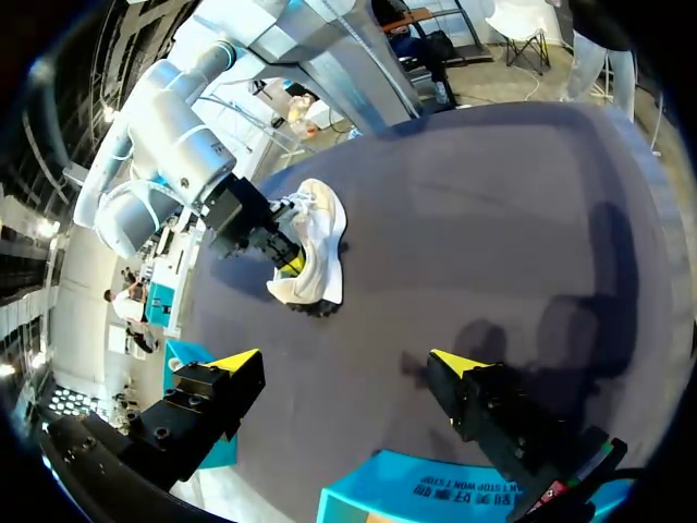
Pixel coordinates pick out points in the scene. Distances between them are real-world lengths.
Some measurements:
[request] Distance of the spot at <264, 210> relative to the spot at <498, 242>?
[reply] around 33.2 centimeters
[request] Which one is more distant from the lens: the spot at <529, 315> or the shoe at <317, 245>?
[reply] the shoe at <317, 245>
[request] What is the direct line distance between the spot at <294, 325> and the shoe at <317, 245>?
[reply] around 17.8 centimeters
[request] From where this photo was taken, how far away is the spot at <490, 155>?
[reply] around 31.0 centimeters
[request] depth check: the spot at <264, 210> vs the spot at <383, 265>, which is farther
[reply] the spot at <383, 265>
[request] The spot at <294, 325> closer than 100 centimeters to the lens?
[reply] yes
